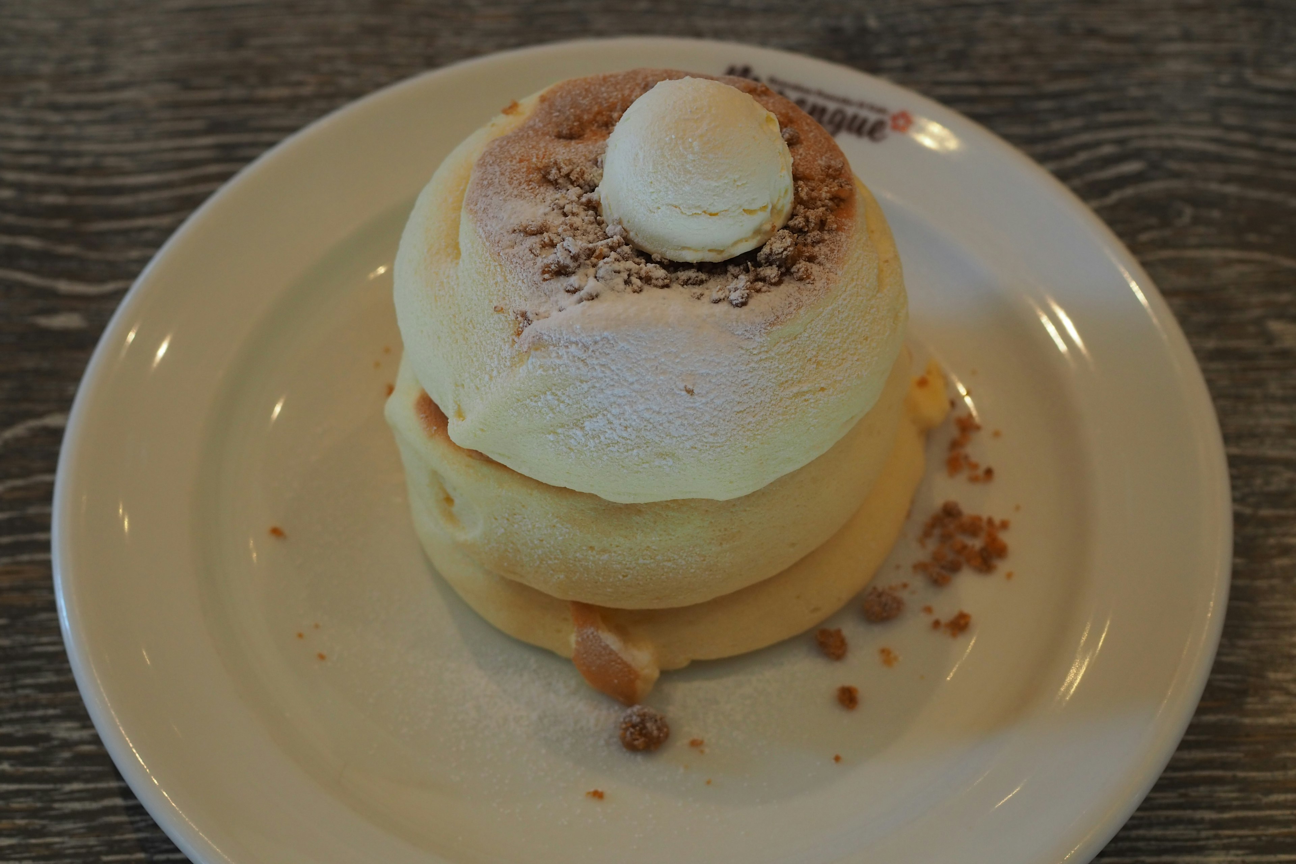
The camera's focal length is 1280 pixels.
Please tell me the depth of the scoop of white ice cream near (x=697, y=171) as seen from the camera. Round it.
Roughly 23 cm.
Give the depth of the fluffy pancake near (x=730, y=609) relative to the camera. Round it.
29 cm.
I want to know how far the top pancake near (x=632, y=319) is from the scoop of white ice cream near (x=697, y=171). Round it.
approx 3 cm
Tell me the width of the top pancake near (x=632, y=319) in the real world. Round it.
The top pancake near (x=632, y=319): about 10 cm.
